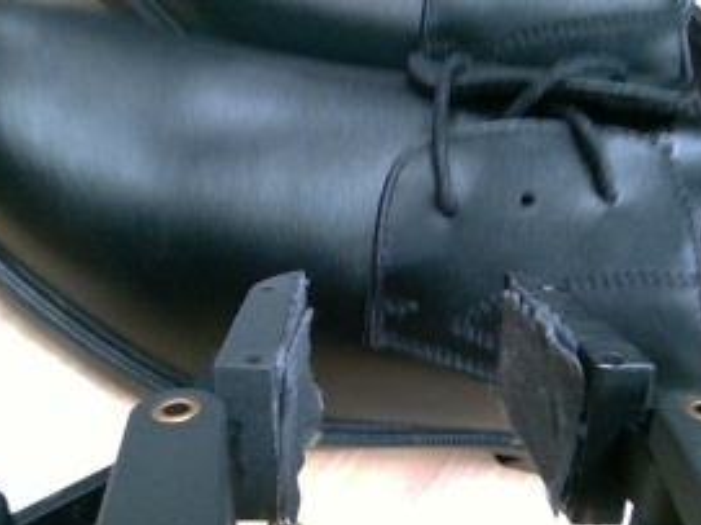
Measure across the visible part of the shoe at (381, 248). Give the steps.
Actual size ≈ 10.8 cm
Edge pixels: (362, 442), (400, 72)
Apparent size = √((400 - 362)² + (442 - 72)²) = 372 px
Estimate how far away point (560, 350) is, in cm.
8.4
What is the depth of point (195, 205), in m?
0.142
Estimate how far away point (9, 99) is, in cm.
14.3
